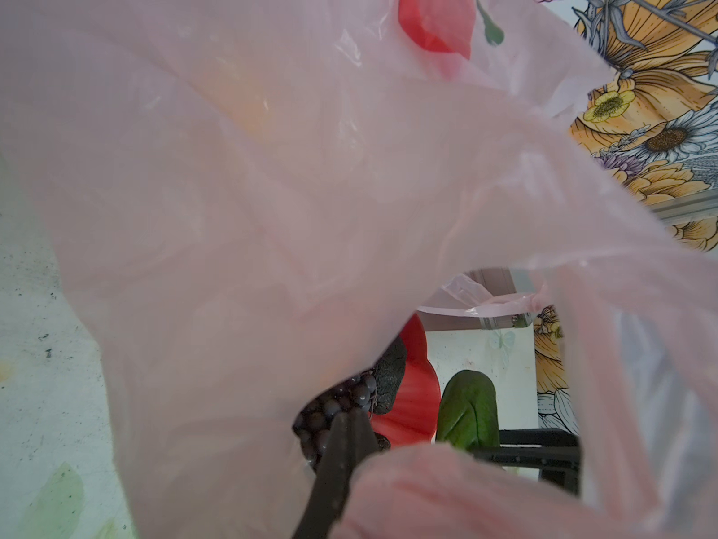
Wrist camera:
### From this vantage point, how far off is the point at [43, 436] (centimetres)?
The depth is 19.0 cm.

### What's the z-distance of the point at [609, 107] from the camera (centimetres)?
Depth: 51.2 cm.

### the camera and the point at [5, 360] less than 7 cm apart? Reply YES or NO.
NO

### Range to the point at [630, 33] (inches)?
16.5 in, roughly.

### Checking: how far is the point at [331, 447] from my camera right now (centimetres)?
Its depth is about 7.7 cm.

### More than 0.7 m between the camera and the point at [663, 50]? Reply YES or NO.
NO

